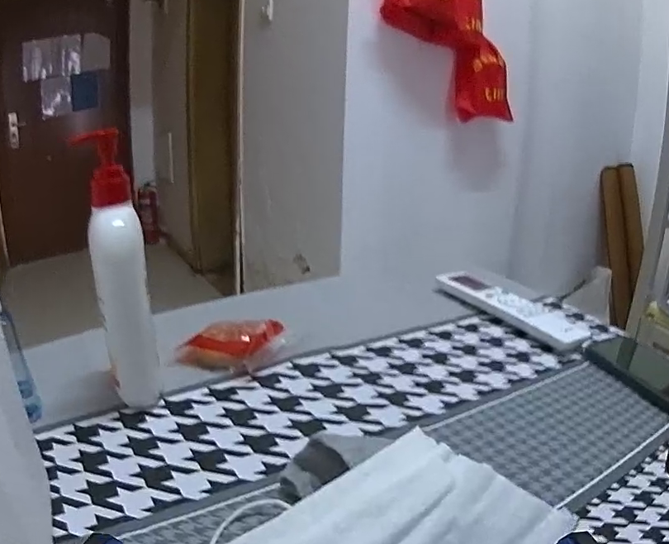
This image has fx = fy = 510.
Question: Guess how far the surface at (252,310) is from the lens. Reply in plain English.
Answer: The surface at (252,310) sits about 51.8 centimeters away.

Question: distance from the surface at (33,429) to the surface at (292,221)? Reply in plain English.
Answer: Best guess: 147.9 centimeters.

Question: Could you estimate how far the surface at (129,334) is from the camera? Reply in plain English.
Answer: Close to 32.8 centimeters.

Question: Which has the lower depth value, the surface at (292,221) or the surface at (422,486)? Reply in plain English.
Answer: The surface at (422,486), it seems.

